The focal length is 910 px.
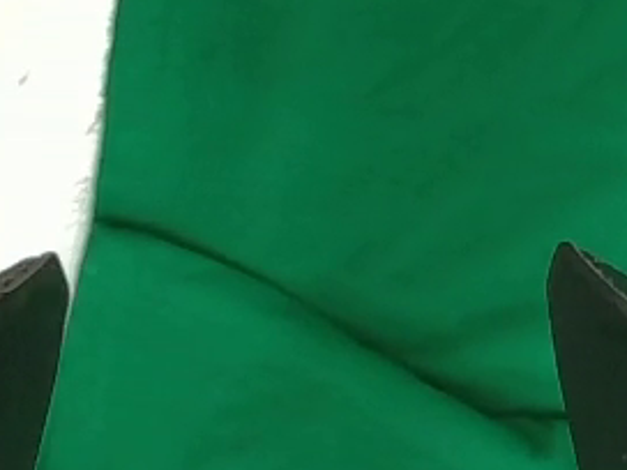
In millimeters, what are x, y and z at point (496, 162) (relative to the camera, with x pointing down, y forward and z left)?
(-26, 320, -65)

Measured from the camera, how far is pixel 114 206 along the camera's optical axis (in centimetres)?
31.5

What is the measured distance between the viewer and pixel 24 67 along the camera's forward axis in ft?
0.99

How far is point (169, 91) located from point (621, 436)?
0.729 feet

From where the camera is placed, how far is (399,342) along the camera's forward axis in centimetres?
33.7

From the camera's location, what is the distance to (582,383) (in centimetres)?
13.2

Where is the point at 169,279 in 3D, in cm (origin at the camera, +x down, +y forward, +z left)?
(1.5, 32.1, 5.1)

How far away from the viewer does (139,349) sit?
0.33 m

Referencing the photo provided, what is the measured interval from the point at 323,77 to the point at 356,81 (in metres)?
0.01

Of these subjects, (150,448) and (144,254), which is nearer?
(144,254)

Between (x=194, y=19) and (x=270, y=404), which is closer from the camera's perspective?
(x=194, y=19)

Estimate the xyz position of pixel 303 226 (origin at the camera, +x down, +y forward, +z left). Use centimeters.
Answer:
(-0.3, 32.1, 0.4)

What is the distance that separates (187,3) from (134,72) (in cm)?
2.9

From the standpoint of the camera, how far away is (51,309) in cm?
14.4

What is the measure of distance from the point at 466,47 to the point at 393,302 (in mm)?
95

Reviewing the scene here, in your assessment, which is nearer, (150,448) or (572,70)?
(572,70)

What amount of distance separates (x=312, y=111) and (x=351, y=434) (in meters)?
0.12

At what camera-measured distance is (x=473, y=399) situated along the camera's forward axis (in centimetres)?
34.6

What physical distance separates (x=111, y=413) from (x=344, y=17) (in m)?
0.17

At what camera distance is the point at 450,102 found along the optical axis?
31.3 cm

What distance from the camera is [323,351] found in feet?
1.09
